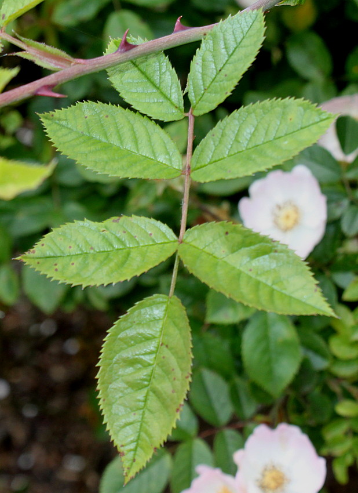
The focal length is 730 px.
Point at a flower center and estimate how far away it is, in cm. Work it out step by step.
Location: (286, 216)
Opposite edges: (283, 230), (289, 200)
Apparent size = √((289 - 283)² + (230 - 200)²) = 31 px
Physical size ≈ 1.3 cm
Distance from the camera = focal length · physical size / apparent size = 730 · 1.3 / 31 = 30.6 cm
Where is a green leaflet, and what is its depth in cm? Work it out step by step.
Location: (145, 376)
Opposite edges: (127, 479), (159, 294)
Apparent size = √((159 - 127)² + (479 - 294)²) = 188 px
Physical size ≈ 5.4 cm
Distance from the camera = focal length · physical size / apparent size = 730 · 5.4 / 188 = 21.0 cm
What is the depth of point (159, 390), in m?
0.211
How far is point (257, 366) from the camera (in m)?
0.307
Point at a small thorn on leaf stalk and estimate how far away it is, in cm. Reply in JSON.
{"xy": [48, 92], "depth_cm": 20.7}
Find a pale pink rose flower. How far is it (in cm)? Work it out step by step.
Location: (287, 209)
Opposite edges: (250, 185), (323, 234)
Apparent size = √((323 - 250)² + (234 - 185)²) = 88 px
Physical size ≈ 3.7 cm
Distance from the camera = focal length · physical size / apparent size = 730 · 3.7 / 88 = 30.7 cm
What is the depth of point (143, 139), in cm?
22.3
